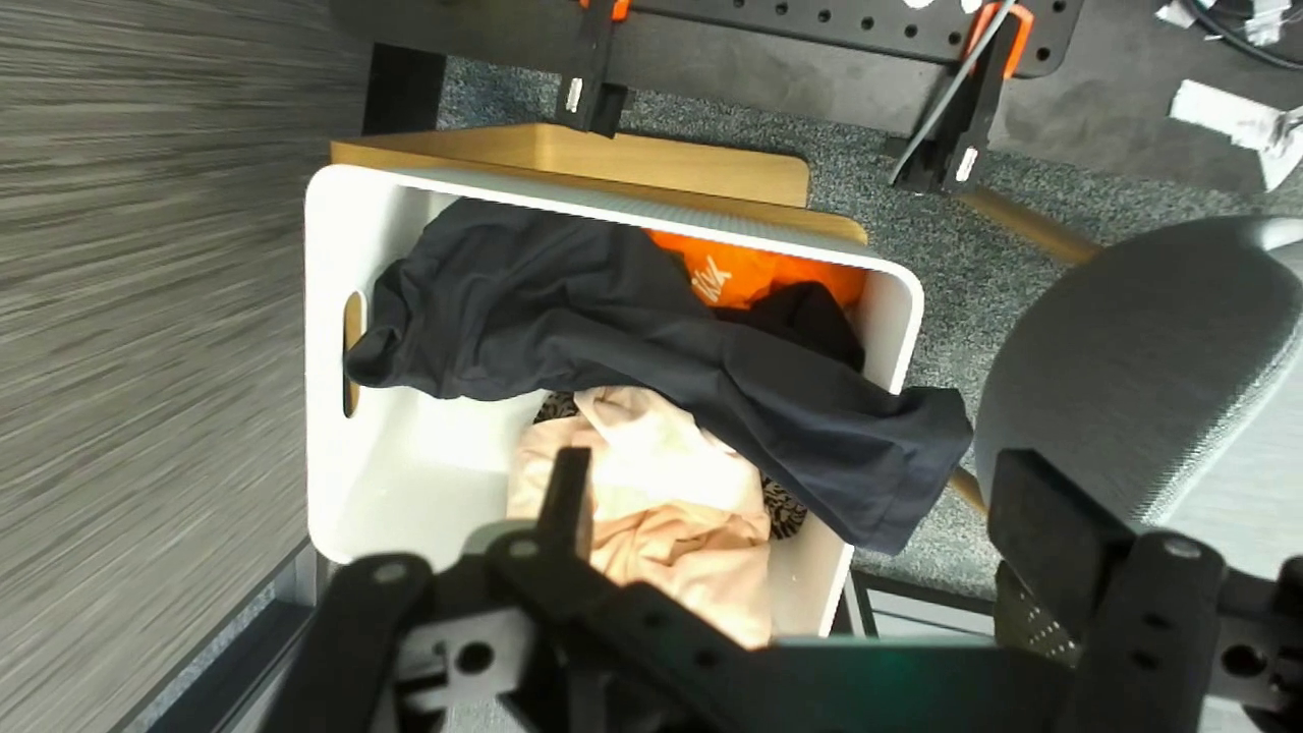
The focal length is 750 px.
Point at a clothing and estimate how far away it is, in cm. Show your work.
Pixel: (531, 301)
Opposite edges: (385, 270), (961, 455)
Apparent size = sqrt((961 - 385)^2 + (455 - 270)^2) = 605 px
Real size: about 42.2 cm
Distance = focal length * real size / apparent size = 750 * 42.2 / 605 = 52.3 cm
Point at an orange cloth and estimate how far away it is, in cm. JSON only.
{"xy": [739, 273], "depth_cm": 54.9}
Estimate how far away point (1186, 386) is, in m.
0.52
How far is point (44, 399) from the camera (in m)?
0.62
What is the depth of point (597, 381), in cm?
55.5
